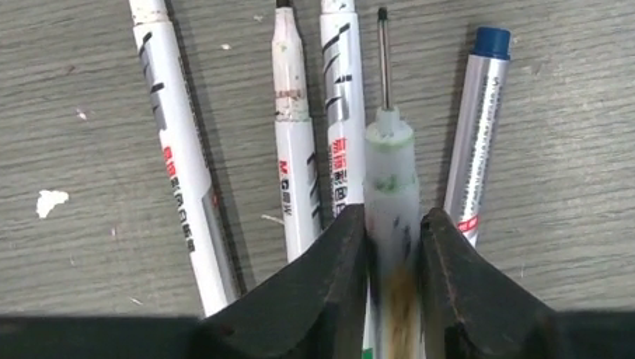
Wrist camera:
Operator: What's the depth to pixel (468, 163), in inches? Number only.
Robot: 6.2
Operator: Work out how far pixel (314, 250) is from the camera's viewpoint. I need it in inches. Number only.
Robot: 4.4
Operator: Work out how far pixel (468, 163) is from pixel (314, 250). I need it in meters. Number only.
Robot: 0.064
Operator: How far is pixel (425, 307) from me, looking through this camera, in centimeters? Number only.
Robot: 13.3
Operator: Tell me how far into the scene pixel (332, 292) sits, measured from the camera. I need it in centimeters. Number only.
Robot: 9.3
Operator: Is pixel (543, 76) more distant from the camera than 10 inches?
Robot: No
